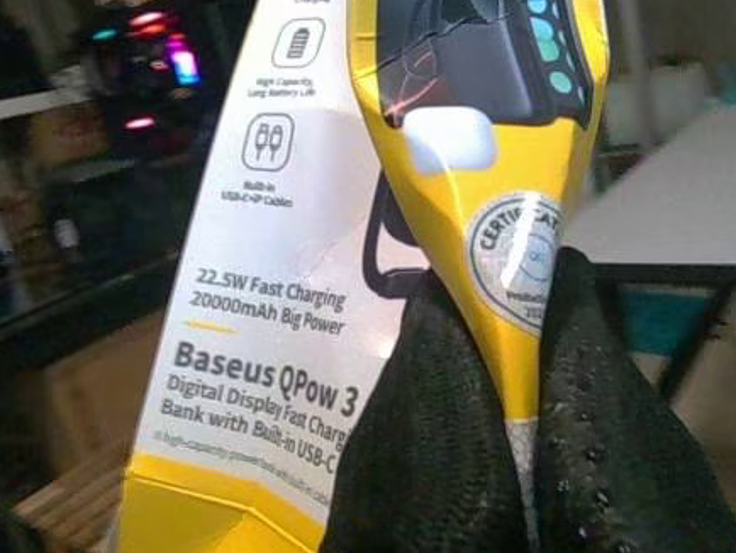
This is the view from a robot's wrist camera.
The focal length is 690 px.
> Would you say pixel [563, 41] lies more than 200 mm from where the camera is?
no
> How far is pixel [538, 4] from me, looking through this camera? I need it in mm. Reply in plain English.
Pixel [538, 4] sits about 87 mm away.
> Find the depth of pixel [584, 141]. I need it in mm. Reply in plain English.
Roughly 79 mm from the viewpoint.
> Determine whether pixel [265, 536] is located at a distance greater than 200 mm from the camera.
no
